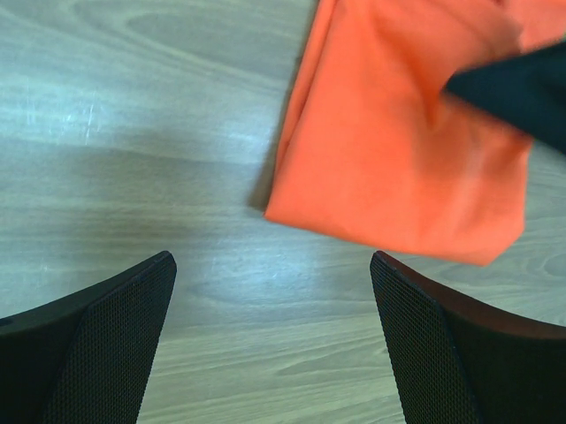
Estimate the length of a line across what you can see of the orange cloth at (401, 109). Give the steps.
True size ≈ 12.6 cm
Edges: (294, 87), (525, 136)
Apparent size = √((525 − 294)² + (136 − 87)²) = 236 px
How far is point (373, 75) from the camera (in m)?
0.232
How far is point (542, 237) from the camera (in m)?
0.359
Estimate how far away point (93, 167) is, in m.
0.178
